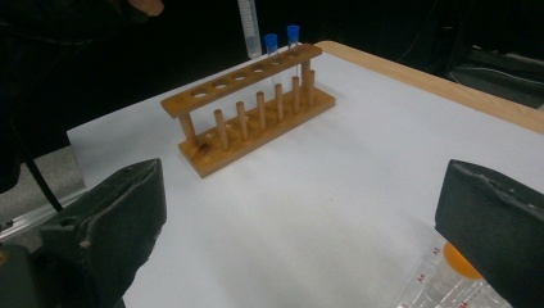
(1) Let's figure out how wide the wooden rack is. I need it in centimeters.
Solution: 10.3 centimetres
(2) What's the physical length of the wooden rack (centimeters)?
Solution: 19.5 centimetres
